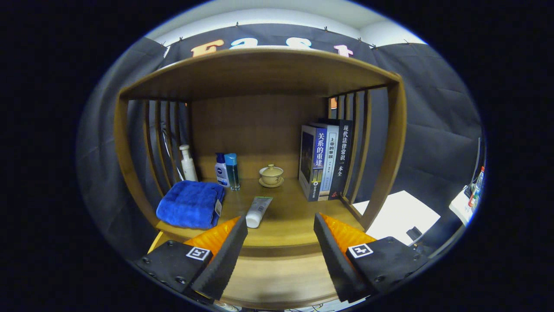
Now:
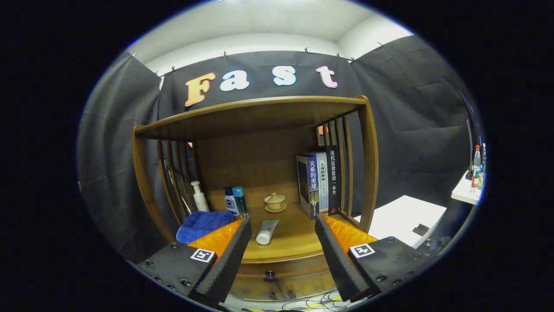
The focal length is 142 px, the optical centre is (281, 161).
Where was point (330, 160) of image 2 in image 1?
[342, 136]
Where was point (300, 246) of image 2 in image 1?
[293, 234]
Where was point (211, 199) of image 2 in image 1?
[200, 166]
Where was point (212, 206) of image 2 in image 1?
[201, 173]
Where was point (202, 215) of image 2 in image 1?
[188, 186]
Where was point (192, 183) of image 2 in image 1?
[181, 148]
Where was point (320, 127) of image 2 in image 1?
[334, 99]
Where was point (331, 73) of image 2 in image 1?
[350, 52]
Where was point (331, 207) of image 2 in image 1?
[333, 190]
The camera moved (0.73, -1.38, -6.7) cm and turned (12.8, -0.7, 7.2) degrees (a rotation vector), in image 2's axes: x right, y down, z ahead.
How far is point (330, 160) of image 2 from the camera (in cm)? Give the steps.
Match in image 1: (342, 136)
Lens distortion: too large to triangulate
Estimated depth ≈ 41.6 cm
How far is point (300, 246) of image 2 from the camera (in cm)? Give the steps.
Match in image 1: (293, 234)
Lens distortion: too large to triangulate
Estimated depth ≈ 29.8 cm
